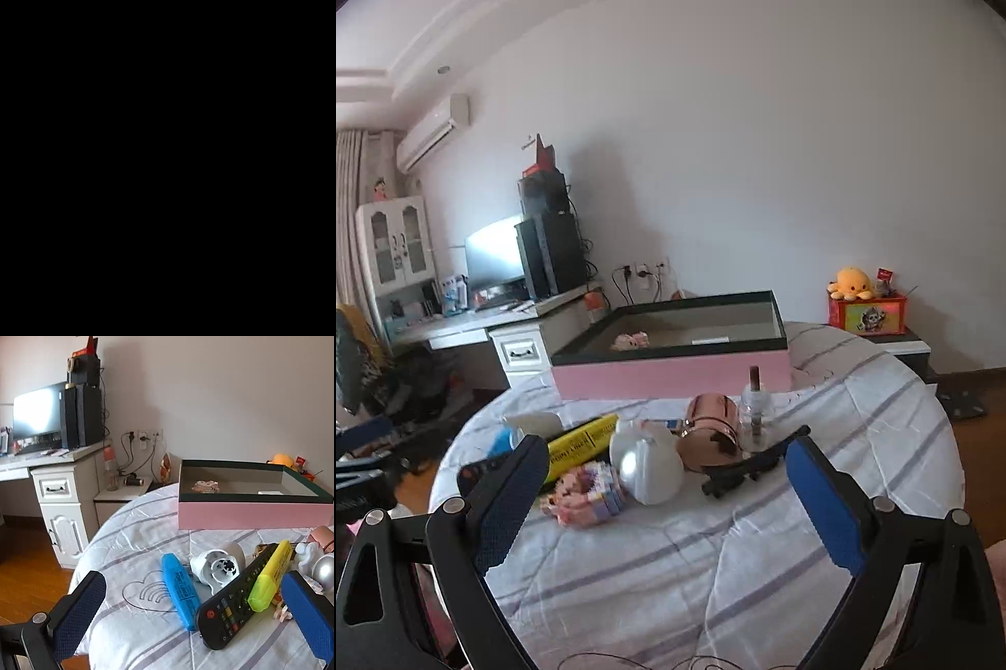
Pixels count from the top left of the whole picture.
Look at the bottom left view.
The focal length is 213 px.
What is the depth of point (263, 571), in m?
0.190
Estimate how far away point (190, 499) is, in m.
0.311
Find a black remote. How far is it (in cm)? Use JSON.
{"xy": [236, 600], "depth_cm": 16.9}
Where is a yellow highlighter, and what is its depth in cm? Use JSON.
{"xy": [271, 575], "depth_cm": 18.3}
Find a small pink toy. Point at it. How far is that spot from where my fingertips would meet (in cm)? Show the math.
Where the fingertips would meet: at (191, 566), depth ~ 13.1 cm
Small pink toy: at (205, 486), depth ~ 42.4 cm
Ahead = object depth - fingertip depth = 42.4 - 13.1 = 29.3 cm
Right of the fingertips ~ 2.8 cm
Down from the fingertips ~ -8.4 cm
Total distance = sqrt(ahead**2 + right**2 + down**2) = sqrt(29.3**2 + 2.8**2 + (-8.4)**2) = 30.6 cm
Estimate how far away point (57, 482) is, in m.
0.920
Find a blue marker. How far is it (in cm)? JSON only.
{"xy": [179, 590], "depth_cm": 19.6}
